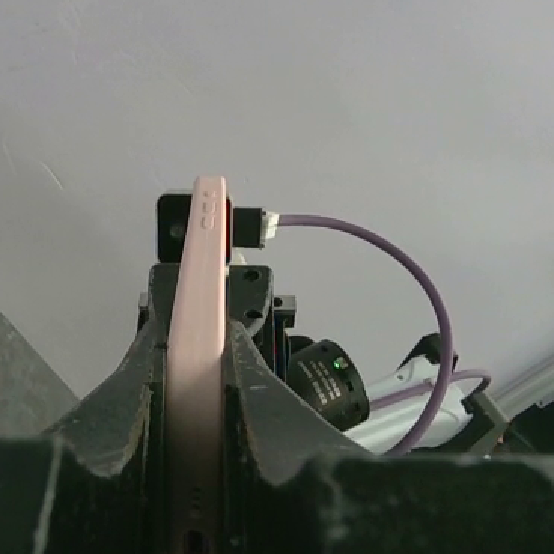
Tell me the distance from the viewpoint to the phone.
4 in
